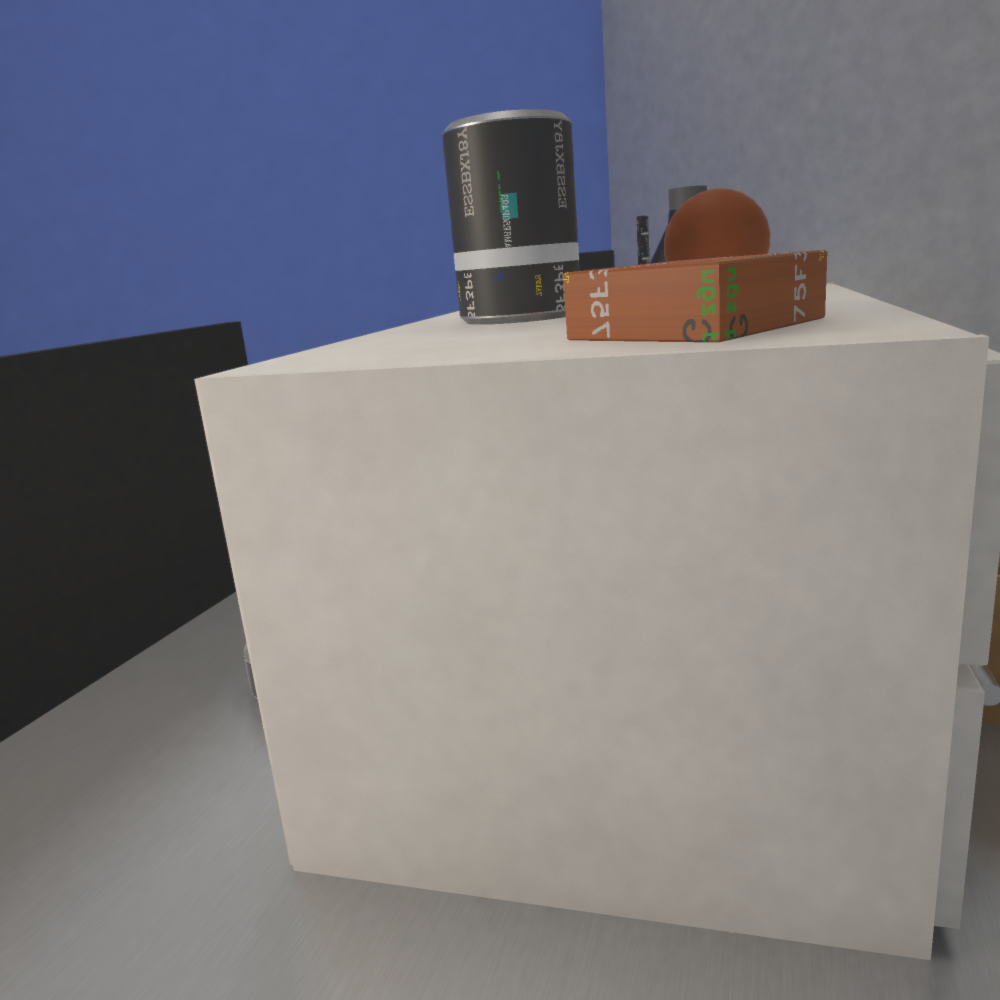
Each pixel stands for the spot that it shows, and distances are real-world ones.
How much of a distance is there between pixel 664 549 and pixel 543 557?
4.4 centimetres

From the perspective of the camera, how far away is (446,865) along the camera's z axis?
0.346 metres

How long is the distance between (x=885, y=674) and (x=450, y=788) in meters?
0.177

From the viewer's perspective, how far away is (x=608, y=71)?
4200mm

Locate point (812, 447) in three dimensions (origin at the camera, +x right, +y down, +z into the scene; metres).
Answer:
(0.101, -0.017, 0.252)

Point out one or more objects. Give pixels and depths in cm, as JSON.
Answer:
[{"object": "box", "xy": [696, 298], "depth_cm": 27.7}, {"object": "ball", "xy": [717, 227], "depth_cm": 47.6}]

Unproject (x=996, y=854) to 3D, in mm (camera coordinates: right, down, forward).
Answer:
(218, 156, 344)

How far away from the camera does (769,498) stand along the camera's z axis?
0.261 m

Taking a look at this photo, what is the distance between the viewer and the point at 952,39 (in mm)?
2740

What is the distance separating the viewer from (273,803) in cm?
42.1

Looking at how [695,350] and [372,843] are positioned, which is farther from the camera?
[372,843]

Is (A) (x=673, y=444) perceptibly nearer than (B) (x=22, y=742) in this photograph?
Yes

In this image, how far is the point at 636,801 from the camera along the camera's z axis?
0.310 metres

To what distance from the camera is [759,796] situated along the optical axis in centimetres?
29.5

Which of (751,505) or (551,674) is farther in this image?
(551,674)

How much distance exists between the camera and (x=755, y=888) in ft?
1.011

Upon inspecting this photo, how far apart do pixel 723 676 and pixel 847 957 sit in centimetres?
12.5

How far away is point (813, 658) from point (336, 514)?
0.602 feet
